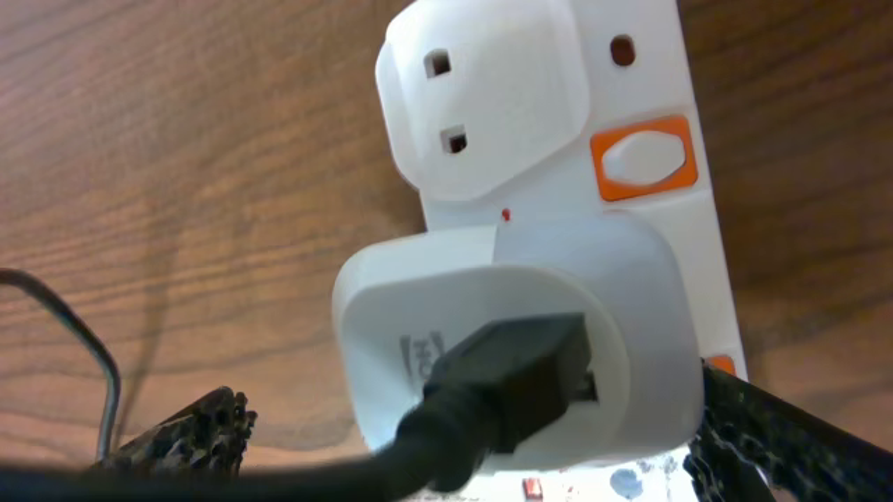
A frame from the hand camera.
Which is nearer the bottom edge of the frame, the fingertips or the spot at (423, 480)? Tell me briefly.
The spot at (423, 480) is closer to the bottom edge than the fingertips.
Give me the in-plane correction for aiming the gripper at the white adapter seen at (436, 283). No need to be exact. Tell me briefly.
0cm to the left and 3cm up, roughly.
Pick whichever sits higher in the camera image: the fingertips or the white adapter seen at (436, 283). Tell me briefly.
In the camera image, the white adapter seen at (436, 283) appears higher than the fingertips.
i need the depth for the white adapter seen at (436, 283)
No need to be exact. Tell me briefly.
About 8cm.
